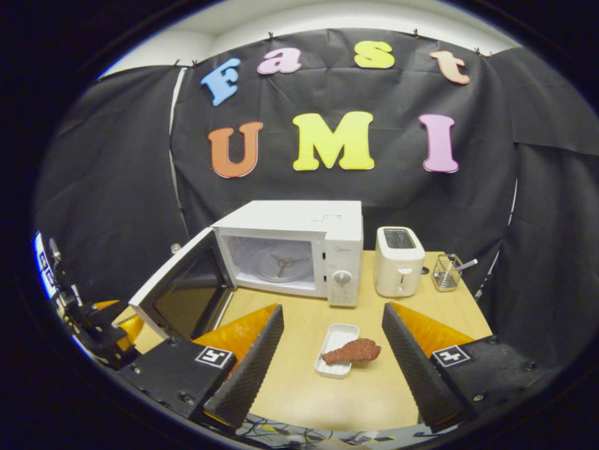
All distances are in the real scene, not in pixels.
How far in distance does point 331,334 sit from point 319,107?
971 millimetres

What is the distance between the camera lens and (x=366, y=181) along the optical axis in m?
0.82

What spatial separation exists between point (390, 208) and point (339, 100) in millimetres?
617

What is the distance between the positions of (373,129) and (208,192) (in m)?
0.84

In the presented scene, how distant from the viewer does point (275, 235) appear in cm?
48.8

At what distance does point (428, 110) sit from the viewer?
1.999 feet

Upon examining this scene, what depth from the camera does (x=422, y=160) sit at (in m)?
0.70

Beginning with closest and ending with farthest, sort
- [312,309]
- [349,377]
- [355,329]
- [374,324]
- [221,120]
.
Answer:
[349,377]
[355,329]
[374,324]
[312,309]
[221,120]

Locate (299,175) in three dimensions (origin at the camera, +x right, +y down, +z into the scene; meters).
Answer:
(-0.005, -0.262, 0.904)

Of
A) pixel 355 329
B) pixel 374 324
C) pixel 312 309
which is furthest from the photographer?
pixel 312 309

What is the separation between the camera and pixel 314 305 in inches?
20.76

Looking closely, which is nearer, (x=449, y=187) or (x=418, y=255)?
(x=418, y=255)

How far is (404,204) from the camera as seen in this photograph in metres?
0.79

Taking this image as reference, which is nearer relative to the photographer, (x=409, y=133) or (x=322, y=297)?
(x=322, y=297)

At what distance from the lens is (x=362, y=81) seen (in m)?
0.66

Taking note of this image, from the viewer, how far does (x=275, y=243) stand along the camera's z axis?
2.296 feet

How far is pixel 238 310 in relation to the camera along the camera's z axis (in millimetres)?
524

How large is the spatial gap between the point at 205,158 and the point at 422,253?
99.2cm

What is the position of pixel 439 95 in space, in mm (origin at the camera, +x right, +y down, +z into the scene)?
(609, -695, 552)

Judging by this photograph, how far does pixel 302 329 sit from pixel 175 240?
82.1 cm

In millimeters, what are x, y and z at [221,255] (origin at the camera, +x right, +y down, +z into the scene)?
(-237, 103, 564)

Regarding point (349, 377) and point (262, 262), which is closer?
point (349, 377)

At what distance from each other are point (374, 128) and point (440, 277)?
725 millimetres
